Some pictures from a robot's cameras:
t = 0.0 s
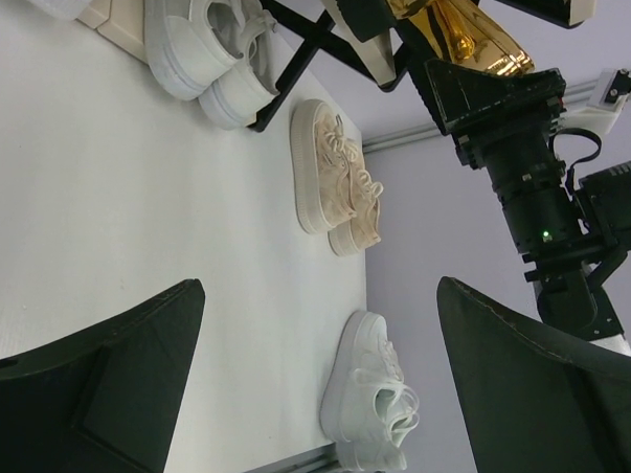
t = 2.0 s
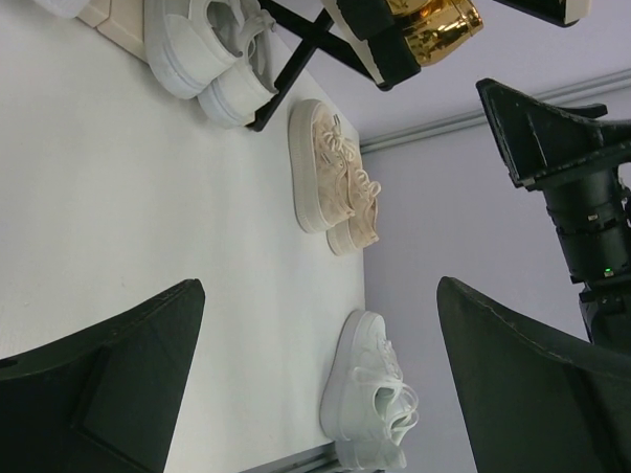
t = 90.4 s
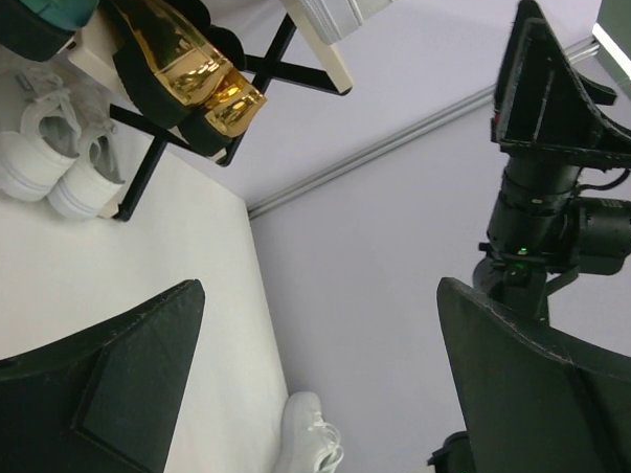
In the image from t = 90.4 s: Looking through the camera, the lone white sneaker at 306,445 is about 767mm away.
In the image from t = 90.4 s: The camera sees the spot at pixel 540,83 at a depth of 276mm.
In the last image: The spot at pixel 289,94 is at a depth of 844mm.
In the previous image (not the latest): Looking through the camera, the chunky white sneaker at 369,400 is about 657mm away.
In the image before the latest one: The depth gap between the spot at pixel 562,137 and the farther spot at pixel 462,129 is 670mm.
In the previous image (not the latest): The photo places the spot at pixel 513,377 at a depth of 90mm.
